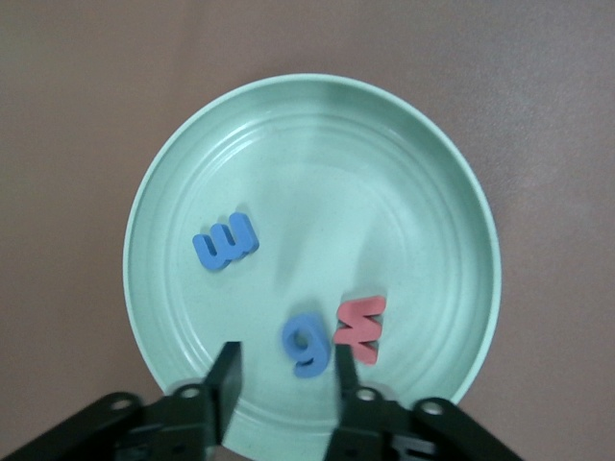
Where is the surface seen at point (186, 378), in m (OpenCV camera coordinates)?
(-0.072, 0.084, 0.215)

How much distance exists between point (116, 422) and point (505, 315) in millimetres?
172

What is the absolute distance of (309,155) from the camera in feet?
0.688

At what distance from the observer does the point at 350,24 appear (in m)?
0.207

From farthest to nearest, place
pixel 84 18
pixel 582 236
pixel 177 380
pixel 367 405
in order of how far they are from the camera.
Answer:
1. pixel 84 18
2. pixel 177 380
3. pixel 582 236
4. pixel 367 405

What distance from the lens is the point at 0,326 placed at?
27.8cm

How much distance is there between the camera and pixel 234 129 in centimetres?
21.3

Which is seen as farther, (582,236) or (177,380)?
(177,380)

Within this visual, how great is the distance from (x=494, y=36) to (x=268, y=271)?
0.172m

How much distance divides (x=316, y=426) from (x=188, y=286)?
11.0 cm

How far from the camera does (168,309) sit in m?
0.226

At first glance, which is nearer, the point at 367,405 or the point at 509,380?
the point at 367,405

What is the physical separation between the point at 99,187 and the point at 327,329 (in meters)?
0.182

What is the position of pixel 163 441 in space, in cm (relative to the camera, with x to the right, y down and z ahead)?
(-3.6, 5.0, 9.0)

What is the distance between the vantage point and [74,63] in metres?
0.260

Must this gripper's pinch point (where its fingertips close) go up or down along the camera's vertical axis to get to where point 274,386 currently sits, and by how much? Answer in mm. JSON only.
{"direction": "down", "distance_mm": 26}

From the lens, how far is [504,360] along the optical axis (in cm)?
18.4

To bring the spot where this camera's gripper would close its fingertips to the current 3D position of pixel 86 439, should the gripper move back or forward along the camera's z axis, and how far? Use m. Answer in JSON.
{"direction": "back", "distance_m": 0.069}

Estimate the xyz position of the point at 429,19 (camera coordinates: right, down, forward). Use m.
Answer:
(0.063, -0.114, 0.196)

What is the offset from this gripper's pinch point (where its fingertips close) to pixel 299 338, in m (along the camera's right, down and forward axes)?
(0.004, -0.004, 0.046)

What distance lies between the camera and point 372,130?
0.639 feet

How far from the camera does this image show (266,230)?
0.714 ft

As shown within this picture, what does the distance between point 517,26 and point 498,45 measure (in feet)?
0.040

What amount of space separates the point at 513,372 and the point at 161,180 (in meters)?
0.215

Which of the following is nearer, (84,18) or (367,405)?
(367,405)

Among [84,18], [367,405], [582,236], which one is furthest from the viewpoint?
[84,18]

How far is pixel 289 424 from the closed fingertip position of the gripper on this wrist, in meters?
0.058
